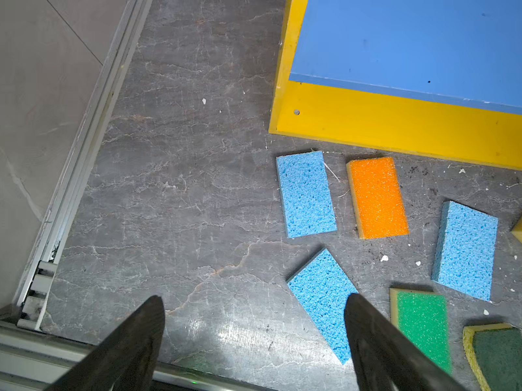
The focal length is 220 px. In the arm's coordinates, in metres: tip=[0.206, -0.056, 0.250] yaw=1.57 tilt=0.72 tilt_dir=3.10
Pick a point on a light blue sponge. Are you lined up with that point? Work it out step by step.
Light blue sponge: at (304, 186)
Where the gripper would land if it went straight down: (247, 264)
Error right in the image ≈ 0.089 m
Error up in the image ≈ 0.109 m
Image right, in the arm's axes = (cos(yaw), sin(yaw)) = (cos(1.57), sin(1.57)) = (0.001, 1.000)
Image up, in the arm's axes = (-sin(yaw), cos(yaw)) = (-1.000, 0.001)
Move = error right × image right + error up × image up = 0.089 × (0.001, 1.000) + 0.109 × (-1.000, 0.001) = (-0.109, 0.089) m
Goal = tip + move = (0.206, -0.056) + (-0.109, 0.089) = (0.097, 0.033) m
Length of the move = √((-0.109)² + 0.089²) = 0.141 m
Lined up (within 0.02 m)? 0.141 ≥ 0.02, so no
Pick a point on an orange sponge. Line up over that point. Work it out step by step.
Orange sponge: at (374, 183)
Where the gripper would land if it went straight down: (247, 264)
Error right in the image ≈ 0.196 m
Error up in the image ≈ 0.110 m
Image right, in the arm's axes = (cos(yaw), sin(yaw)) = (cos(1.57), sin(1.57)) = (0.001, 1.000)
Image up, in the arm's axes = (-sin(yaw), cos(yaw)) = (-1.000, 0.001)
Move = error right × image right + error up × image up = 0.196 × (0.001, 1.000) + 0.110 × (-1.000, 0.001) = (-0.110, 0.196) m
Goal = tip + move = (0.206, -0.056) + (-0.110, 0.196) = (0.096, 0.140) m
Length of the move = √((-0.110)² + 0.196²) = 0.225 m
Lined up to begin with (within 0.02 m)? 0.225 ≥ 0.02, so no
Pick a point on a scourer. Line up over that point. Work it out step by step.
Scourer: at (417, 308)
Where the gripper would land if it went straight down: (247, 264)
Error right in the image ≈ 0.235 m
Error up in the image ≈ -0.057 m
Image right, in the arm's axes = (cos(yaw), sin(yaw)) = (cos(1.57), sin(1.57)) = (0.001, 1.000)
Image up, in the arm's axes = (-sin(yaw), cos(yaw)) = (-1.000, 0.001)
Move = error right × image right + error up × image up = 0.235 × (0.001, 1.000) + (-0.057) × (-1.000, 0.001) = (0.057, 0.235) m
Goal = tip + move = (0.206, -0.056) + (0.057, 0.235) = (0.263, 0.179) m
Length of the move = √(0.057² + 0.235²) = 0.242 m
Lined up to begin with (within 0.02 m)? 0.242 ≥ 0.02, so no
